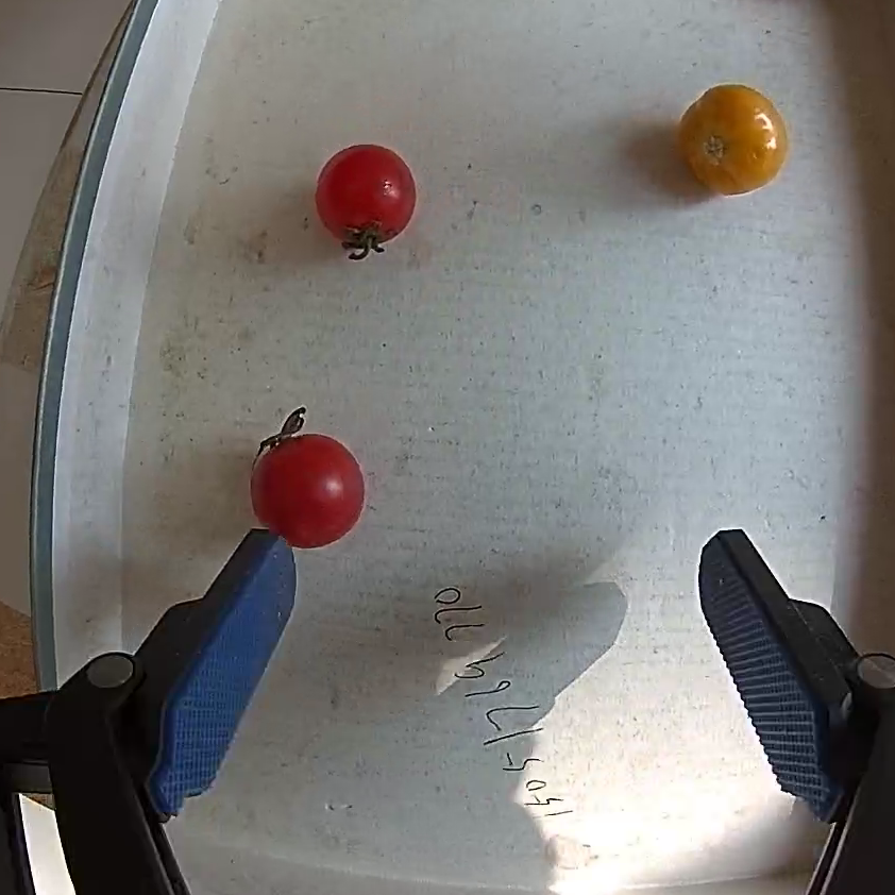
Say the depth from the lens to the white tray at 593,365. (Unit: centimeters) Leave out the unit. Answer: 13.9
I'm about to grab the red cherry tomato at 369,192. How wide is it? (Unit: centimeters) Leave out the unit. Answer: 2.1
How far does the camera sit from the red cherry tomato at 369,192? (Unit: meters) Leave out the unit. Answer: 0.126
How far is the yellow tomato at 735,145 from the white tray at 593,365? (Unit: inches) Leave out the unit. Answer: 2.2
